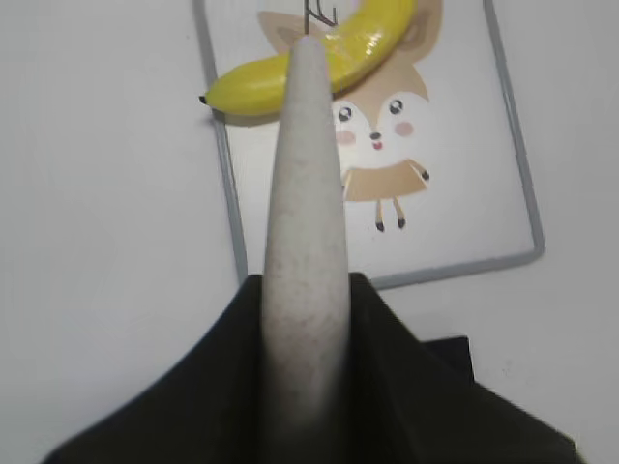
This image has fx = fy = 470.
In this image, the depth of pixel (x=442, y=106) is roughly 35.9 centimetres.
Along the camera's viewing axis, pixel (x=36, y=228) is 33.3 centimetres out.
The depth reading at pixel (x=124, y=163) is 34.2 centimetres.
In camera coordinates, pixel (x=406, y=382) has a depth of 7.3 centimetres.
